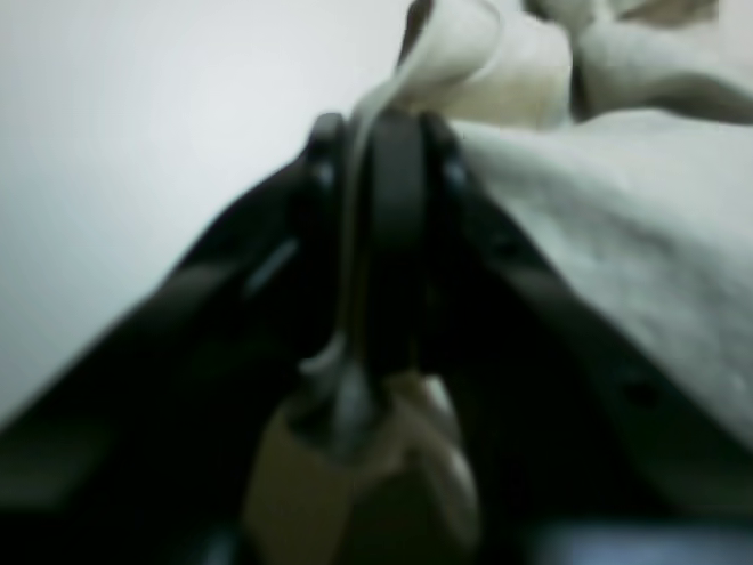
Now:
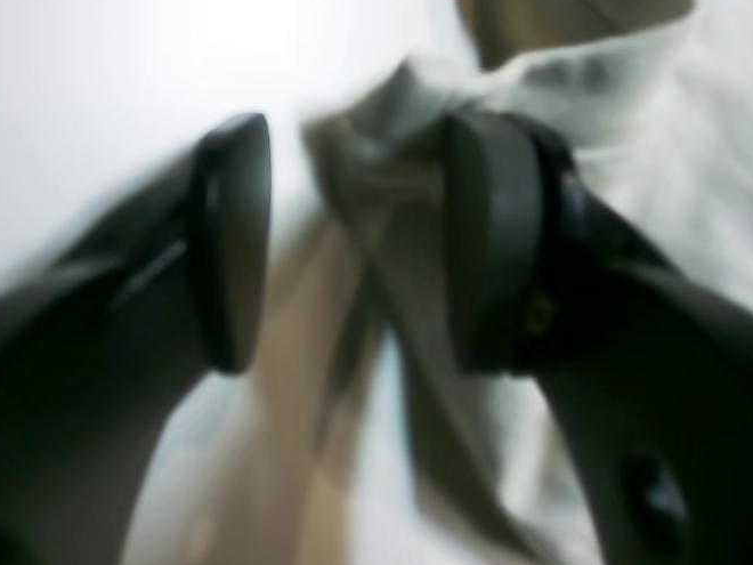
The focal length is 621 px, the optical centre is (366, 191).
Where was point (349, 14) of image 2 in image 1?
out of view
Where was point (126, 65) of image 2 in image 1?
[180, 41]
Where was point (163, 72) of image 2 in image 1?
[199, 41]
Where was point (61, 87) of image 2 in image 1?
[154, 57]
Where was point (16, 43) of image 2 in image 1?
[128, 44]
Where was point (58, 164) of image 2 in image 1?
[164, 90]
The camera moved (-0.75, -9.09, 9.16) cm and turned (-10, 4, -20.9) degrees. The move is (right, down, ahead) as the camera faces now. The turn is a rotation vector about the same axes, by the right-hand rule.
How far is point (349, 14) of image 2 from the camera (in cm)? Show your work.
Same point in image 1: out of view, so can't triangulate
Depth ≈ 13.6 cm
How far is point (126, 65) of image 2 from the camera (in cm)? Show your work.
Same point in image 1: (180, 41)
Lens distortion: small
Without the rotation = (180, 41) rotated by (10, -4, 20.9) degrees = (211, -154)
Shift in y = -154 - 65 = -219 px
Pixels from centre = -154 - 191 = -345 px
Depth = (focal length × move down - pixels from centre × move ahead) / shift = (621 × (-9.09) - (-345) × 9.16) / (-219) = (-5644.89 - (-3160.2)) / (-219) = -2484.69 / (-219) = 11.3 cm
